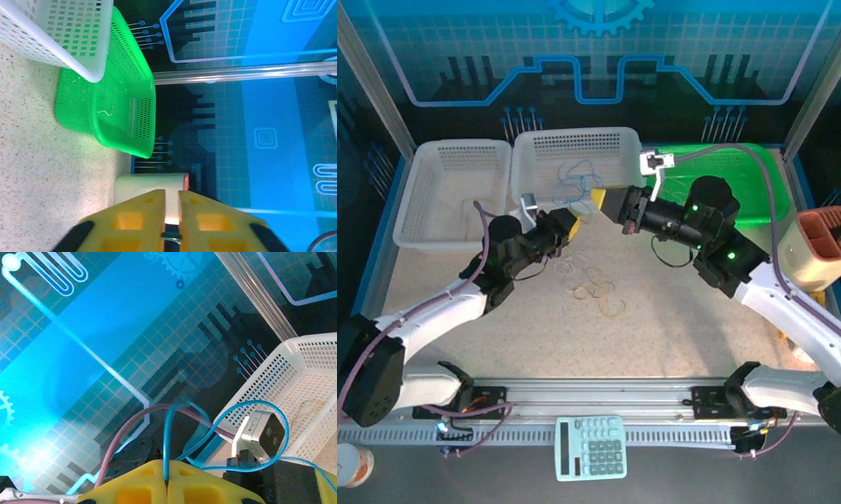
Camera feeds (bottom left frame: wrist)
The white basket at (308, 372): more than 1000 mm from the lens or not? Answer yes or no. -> No.
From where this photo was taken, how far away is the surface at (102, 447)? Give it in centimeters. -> 69.1 cm.
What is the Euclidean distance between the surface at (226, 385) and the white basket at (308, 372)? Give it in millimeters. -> 240 mm.
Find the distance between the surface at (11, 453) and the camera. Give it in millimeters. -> 621 mm.
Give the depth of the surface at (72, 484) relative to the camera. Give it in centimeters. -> 67.6 cm.
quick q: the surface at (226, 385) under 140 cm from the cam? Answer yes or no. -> Yes.
